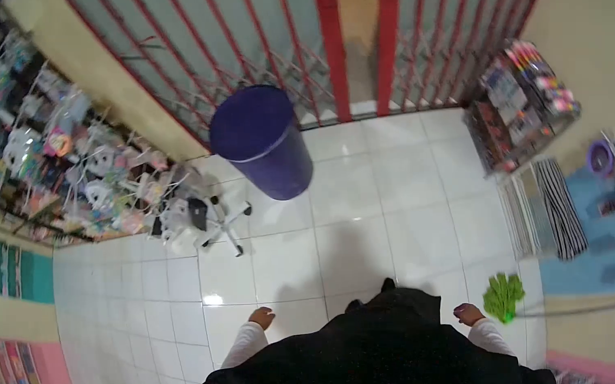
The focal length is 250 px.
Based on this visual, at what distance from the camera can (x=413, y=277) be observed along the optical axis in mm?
1189

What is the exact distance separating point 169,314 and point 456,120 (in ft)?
7.701

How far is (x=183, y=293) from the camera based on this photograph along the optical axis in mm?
1424

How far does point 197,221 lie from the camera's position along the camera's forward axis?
103.1 centimetres

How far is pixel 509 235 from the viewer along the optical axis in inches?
43.70

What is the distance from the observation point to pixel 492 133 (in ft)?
3.615

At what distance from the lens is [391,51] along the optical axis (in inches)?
42.36

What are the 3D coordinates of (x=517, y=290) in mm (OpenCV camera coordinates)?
(1201, 575, 979)

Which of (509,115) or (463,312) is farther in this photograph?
(509,115)

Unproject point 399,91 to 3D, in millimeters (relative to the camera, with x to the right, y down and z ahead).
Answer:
(540, -611, 1345)

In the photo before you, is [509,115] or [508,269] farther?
[508,269]

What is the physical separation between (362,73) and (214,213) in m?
1.679

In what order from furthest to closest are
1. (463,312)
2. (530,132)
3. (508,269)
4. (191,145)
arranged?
1. (191,145)
2. (508,269)
3. (530,132)
4. (463,312)

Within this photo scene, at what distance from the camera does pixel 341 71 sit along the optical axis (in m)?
1.165

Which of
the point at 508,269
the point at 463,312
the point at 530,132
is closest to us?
the point at 463,312

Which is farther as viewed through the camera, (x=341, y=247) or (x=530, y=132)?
(x=341, y=247)

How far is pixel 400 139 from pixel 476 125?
52.8cm

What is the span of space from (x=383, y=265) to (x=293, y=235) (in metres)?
0.522

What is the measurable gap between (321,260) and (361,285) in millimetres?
253

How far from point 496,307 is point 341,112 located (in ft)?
4.770

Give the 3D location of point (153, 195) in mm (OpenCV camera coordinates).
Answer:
(-535, 10, 750)

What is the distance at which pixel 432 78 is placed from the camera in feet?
4.058

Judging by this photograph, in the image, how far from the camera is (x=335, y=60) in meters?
1.104
